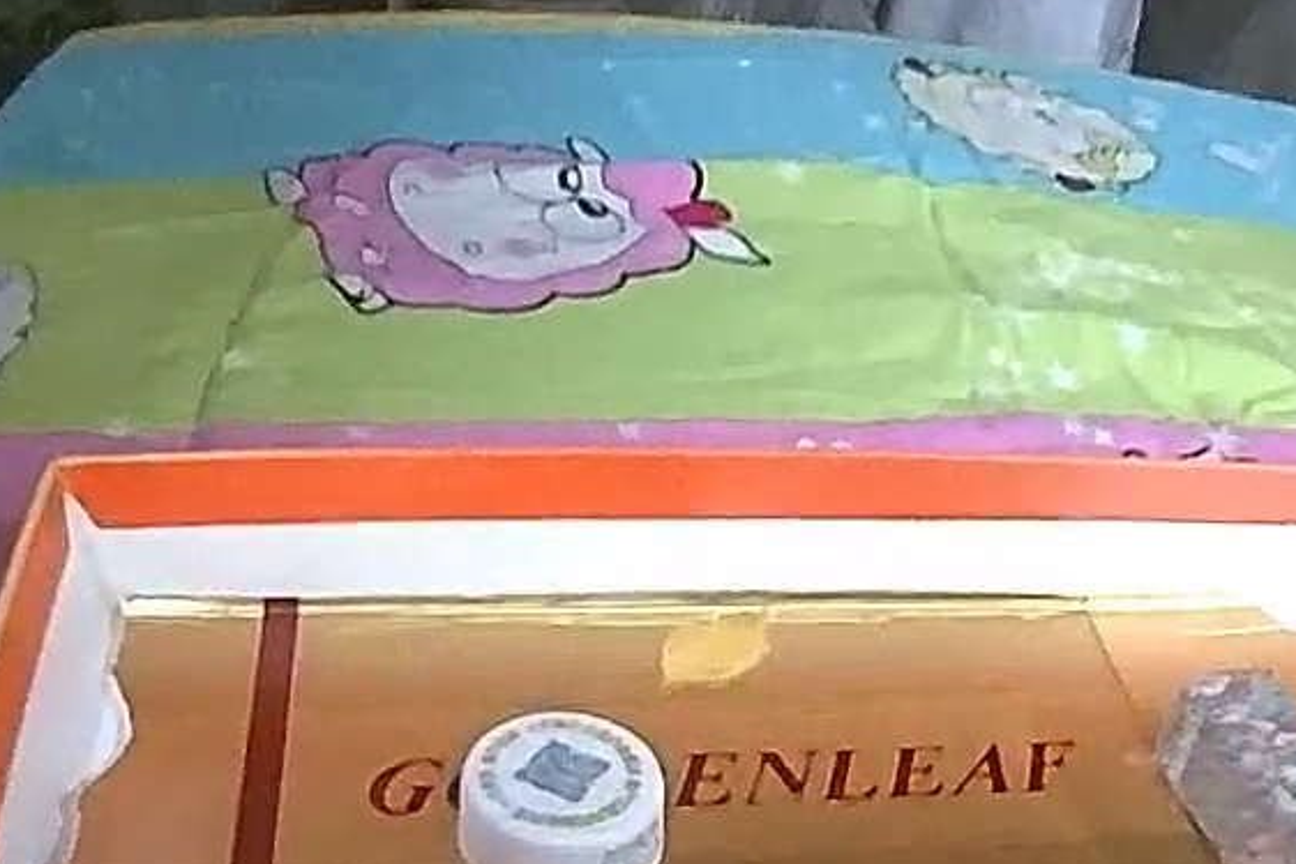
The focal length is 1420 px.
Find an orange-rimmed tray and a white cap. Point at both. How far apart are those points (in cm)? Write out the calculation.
Orange-rimmed tray: at (808, 494), depth ≈ 24.2 cm
White cap: at (559, 805), depth ≈ 19.5 cm
Difference across the image ≈ 5.9 cm
Depth difference = 24.2 − 19.5 = 4.7 cm
Distance = √(difference across the image² + depth difference²) = √(5.9² + 4.7²) = 7.5 cm
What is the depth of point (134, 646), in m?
0.22
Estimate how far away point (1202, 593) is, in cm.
27.4
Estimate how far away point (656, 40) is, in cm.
47.2
